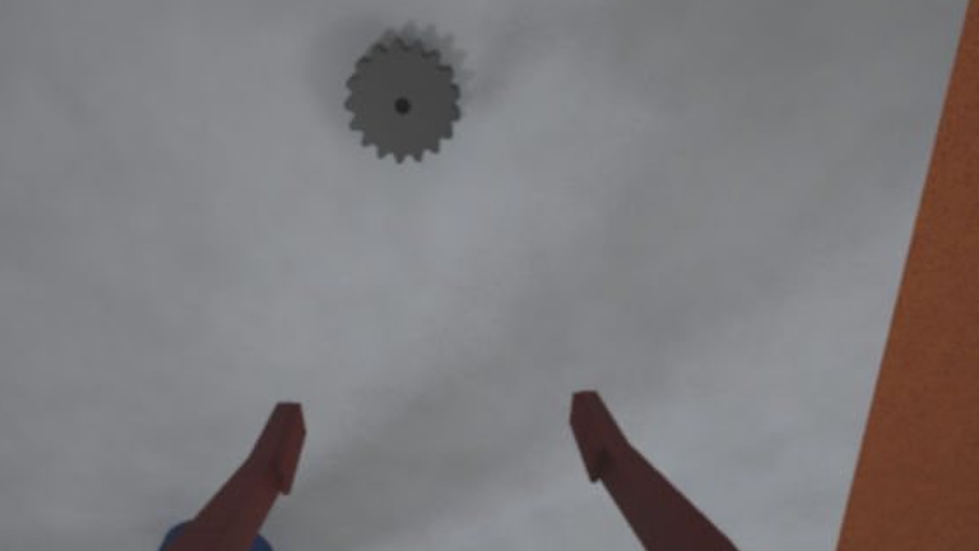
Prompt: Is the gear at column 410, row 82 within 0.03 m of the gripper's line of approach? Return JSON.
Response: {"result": false}

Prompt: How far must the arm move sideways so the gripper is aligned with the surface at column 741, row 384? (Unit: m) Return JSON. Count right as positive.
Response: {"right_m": 0.199}

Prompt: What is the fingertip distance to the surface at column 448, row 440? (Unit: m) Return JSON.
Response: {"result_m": 0.234}

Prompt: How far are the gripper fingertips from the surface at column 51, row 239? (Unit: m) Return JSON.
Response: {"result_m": 0.262}

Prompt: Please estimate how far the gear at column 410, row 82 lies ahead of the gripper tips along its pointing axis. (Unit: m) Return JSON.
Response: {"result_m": 0.135}

